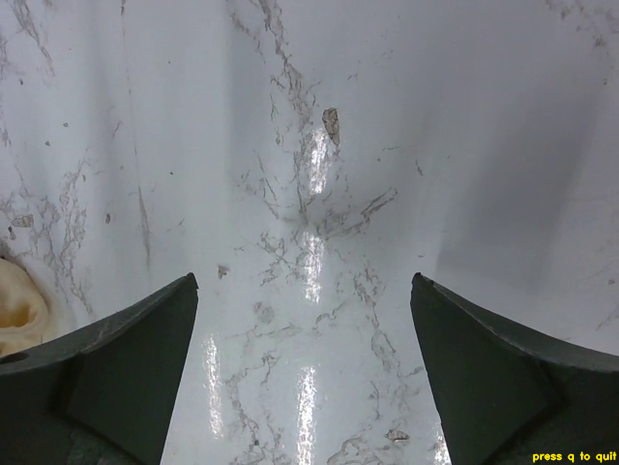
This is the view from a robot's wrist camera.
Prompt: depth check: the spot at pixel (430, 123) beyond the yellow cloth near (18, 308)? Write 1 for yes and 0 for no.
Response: 0

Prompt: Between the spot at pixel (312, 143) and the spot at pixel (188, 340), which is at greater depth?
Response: the spot at pixel (312, 143)

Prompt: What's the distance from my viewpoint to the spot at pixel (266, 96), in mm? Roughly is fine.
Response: roughly 168 mm

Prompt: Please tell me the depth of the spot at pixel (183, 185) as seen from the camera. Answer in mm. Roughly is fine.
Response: roughly 201 mm

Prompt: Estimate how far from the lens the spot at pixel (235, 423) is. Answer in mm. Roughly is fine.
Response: roughly 246 mm

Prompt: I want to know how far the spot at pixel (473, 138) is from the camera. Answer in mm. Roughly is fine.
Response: roughly 142 mm

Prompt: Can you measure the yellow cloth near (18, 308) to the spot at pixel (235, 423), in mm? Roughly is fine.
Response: roughly 180 mm

